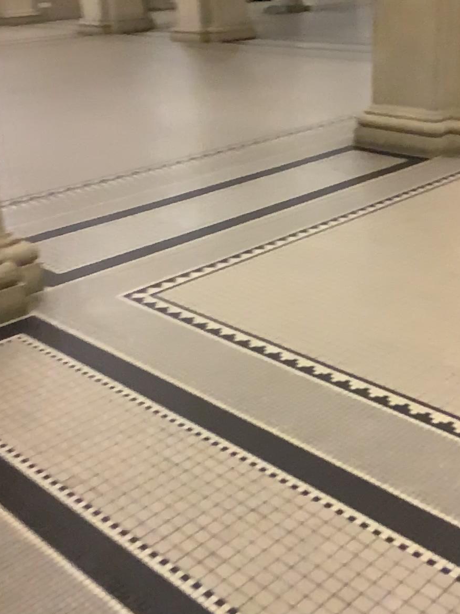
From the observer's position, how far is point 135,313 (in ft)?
11.0

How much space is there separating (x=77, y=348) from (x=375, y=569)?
154 cm

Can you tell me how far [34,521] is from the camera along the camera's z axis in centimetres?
217

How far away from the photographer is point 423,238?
4.00m

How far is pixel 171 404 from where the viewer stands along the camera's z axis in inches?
106

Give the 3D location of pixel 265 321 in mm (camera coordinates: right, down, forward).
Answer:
(140, 56, 3218)

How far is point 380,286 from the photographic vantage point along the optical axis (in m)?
3.48

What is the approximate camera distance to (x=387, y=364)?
283 centimetres

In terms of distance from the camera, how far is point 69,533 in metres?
2.12

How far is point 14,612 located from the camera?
6.18ft

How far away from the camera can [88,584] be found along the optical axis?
194 centimetres

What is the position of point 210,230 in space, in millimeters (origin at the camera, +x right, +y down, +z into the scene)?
(-97, -389, 4249)

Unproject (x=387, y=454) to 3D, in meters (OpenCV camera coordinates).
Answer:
(0.45, 0.42, 2.35)
